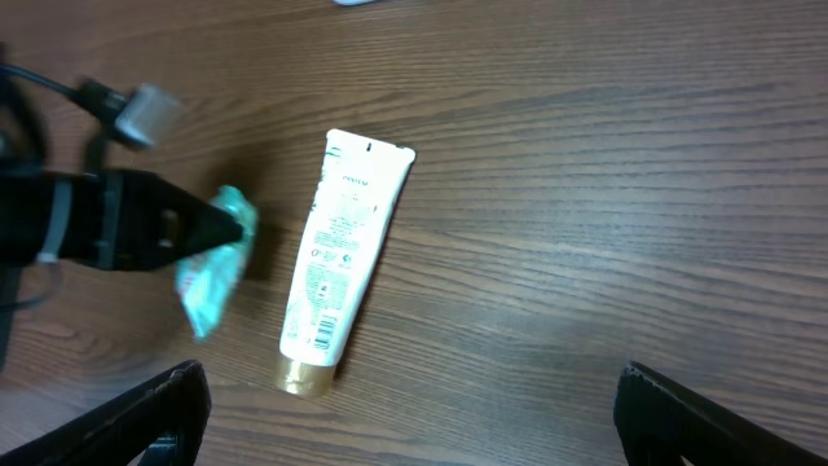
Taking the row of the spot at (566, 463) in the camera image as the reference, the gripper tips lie above it.
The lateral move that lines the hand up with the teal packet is 0.172 m to the left.
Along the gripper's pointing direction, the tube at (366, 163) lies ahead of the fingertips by 0.270 m.
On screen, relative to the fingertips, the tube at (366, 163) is higher.
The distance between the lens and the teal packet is 0.353 m.
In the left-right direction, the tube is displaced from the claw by 0.038 m to the left.
